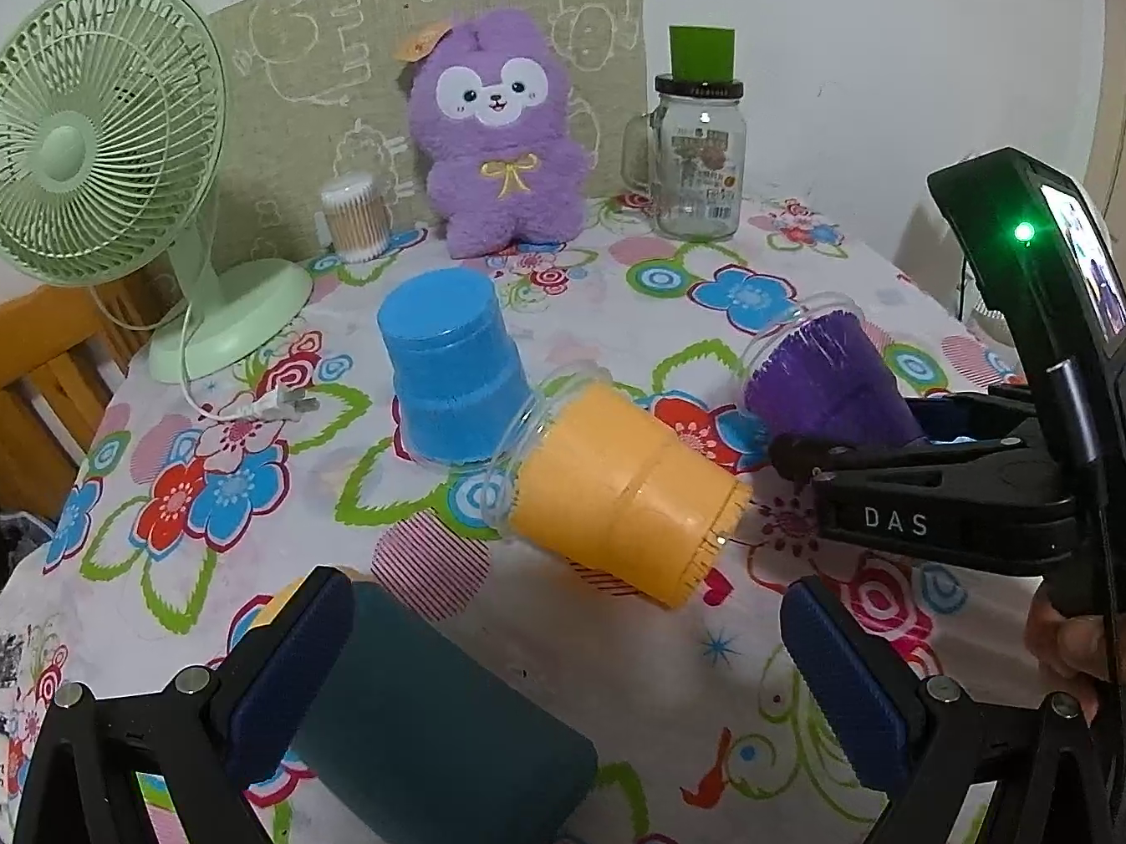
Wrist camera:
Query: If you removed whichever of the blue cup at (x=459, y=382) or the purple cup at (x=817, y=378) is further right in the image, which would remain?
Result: the blue cup
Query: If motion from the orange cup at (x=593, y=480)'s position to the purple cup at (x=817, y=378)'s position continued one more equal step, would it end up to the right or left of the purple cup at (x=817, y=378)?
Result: right
